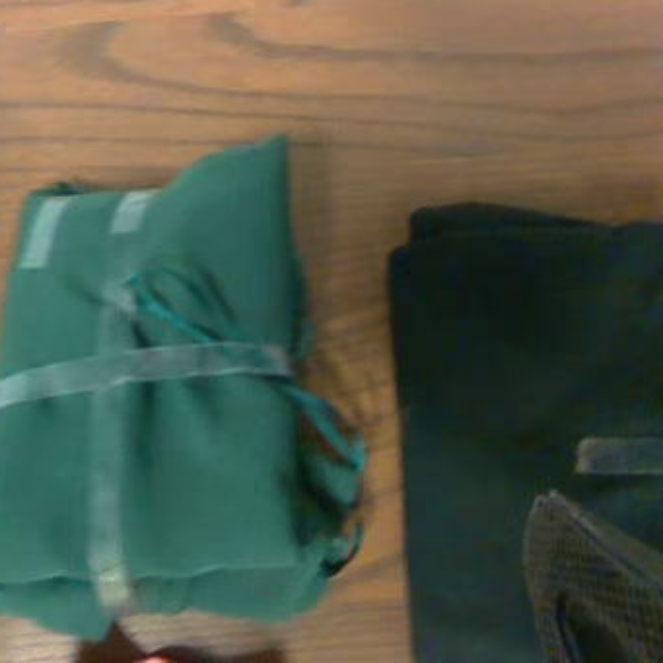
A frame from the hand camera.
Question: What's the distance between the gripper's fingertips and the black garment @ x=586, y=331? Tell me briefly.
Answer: About 18.7 centimetres straight-line.

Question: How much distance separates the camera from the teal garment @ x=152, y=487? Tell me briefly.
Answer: Maybe 22.3 centimetres.

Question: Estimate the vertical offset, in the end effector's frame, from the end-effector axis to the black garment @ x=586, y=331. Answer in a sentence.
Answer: Shift 3.2 centimetres down.

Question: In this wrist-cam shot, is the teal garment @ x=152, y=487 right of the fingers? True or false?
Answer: false

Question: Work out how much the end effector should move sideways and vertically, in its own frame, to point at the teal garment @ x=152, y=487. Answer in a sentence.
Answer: Go 3.5 centimetres left and 7.8 centimetres down.

